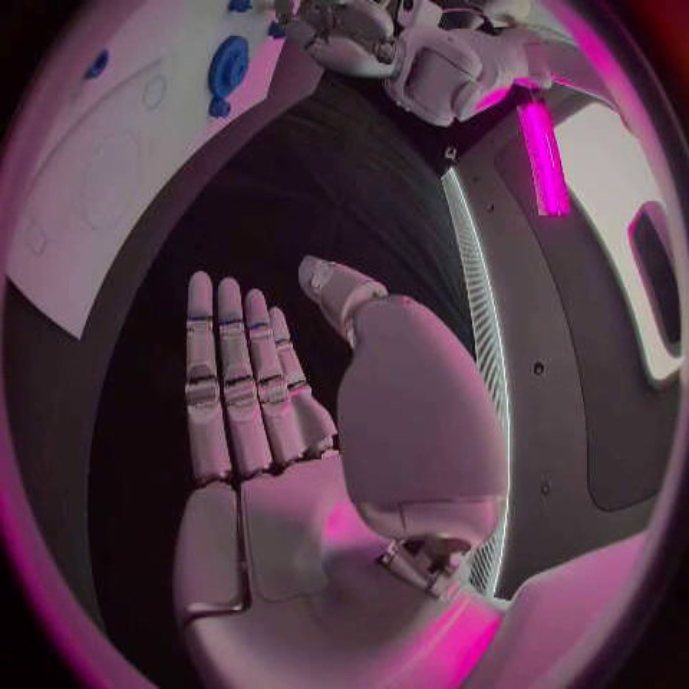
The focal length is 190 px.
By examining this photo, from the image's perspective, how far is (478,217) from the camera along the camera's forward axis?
65.46 inches

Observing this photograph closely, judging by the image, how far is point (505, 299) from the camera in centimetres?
136.2

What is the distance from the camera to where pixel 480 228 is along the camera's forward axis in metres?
1.648

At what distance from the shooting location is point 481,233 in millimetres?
1630

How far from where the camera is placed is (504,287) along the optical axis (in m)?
1.377

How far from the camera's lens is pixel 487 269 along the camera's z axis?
156.1cm

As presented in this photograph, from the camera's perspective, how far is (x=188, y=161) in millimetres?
153

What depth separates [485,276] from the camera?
5.163 ft
